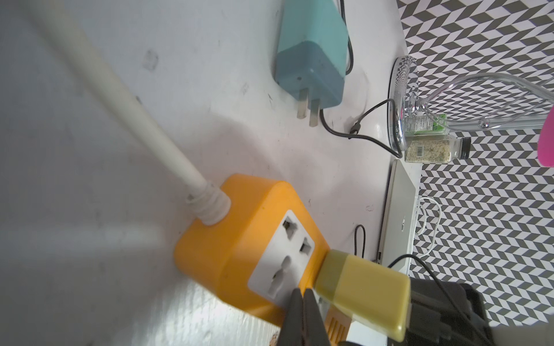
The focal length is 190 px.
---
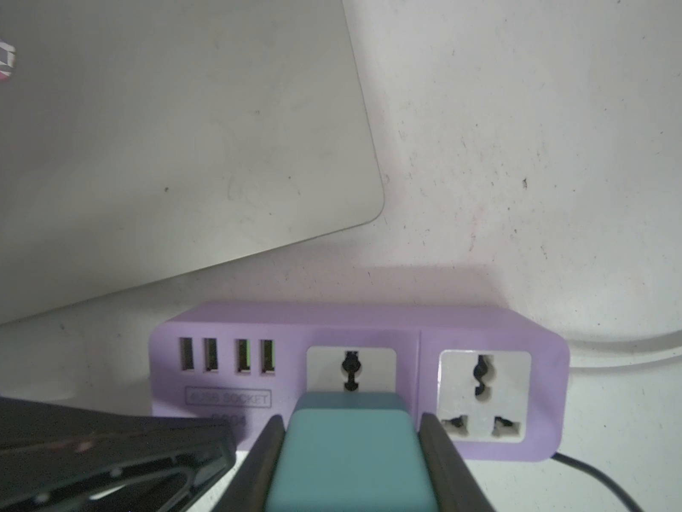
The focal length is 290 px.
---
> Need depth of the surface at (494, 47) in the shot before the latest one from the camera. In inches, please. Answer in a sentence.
The picture puts the surface at (494, 47) in the shot before the latest one at a depth of 16.3 in.
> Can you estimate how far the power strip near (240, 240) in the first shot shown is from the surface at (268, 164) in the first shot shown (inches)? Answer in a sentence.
The surface at (268, 164) in the first shot shown and the power strip near (240, 240) in the first shot shown sit about 2.4 in from each other.
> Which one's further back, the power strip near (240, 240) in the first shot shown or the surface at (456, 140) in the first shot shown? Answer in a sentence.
Between the power strip near (240, 240) in the first shot shown and the surface at (456, 140) in the first shot shown, the object deeper in the scene is the surface at (456, 140) in the first shot shown.
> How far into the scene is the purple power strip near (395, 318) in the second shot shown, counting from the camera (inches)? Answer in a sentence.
Relative to the camera, the purple power strip near (395, 318) in the second shot shown sits at a depth of 4.6 in.
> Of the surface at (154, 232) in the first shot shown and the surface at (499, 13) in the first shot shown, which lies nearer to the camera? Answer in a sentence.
Measured from the camera, the closer of the surface at (154, 232) in the first shot shown and the surface at (499, 13) in the first shot shown is the surface at (154, 232) in the first shot shown.
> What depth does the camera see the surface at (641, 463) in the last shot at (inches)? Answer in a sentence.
The surface at (641, 463) in the last shot is at a depth of 6.0 in.
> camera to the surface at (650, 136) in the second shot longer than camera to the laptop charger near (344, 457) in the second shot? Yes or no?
yes
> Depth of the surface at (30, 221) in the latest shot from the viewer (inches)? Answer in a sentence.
The range from the camera to the surface at (30, 221) in the latest shot is 4.8 in.
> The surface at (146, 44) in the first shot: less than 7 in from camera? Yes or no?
yes
